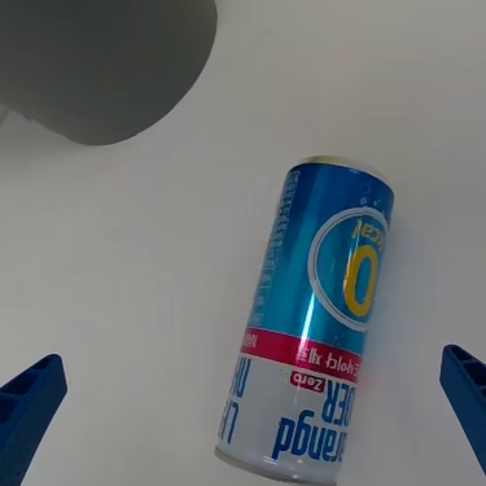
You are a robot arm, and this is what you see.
<question>Find the distance between the small blue can and the camera.</question>
<answer>203 millimeters</answer>
<question>how long the small blue can is?</question>
<answer>128 millimeters</answer>
<question>I'm about to grab the small blue can. How wide is it?</question>
<answer>49 millimeters</answer>
